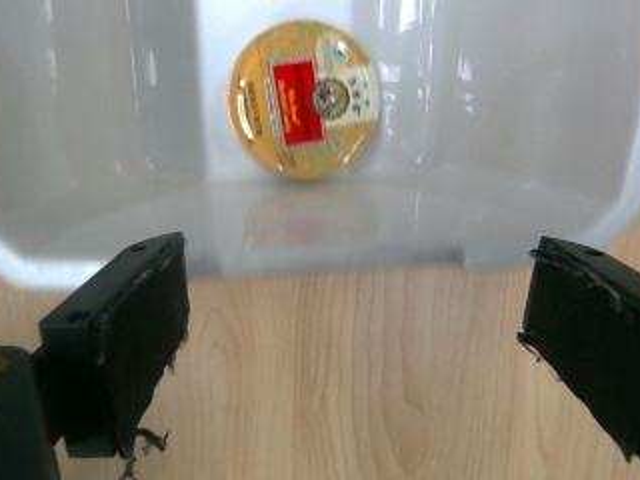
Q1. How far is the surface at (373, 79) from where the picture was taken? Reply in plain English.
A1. The depth is 0.200 meters.

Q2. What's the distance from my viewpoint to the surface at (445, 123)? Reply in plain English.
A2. That's 0.231 meters.

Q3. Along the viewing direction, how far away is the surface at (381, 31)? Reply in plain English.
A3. The surface at (381, 31) sits about 0.221 meters away.

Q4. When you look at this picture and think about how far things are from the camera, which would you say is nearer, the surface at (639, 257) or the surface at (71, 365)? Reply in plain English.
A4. The surface at (71, 365), it seems.

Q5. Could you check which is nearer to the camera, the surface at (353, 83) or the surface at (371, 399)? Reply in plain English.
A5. Closer: the surface at (353, 83)

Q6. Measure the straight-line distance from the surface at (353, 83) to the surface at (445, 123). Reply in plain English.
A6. ~0.061 meters

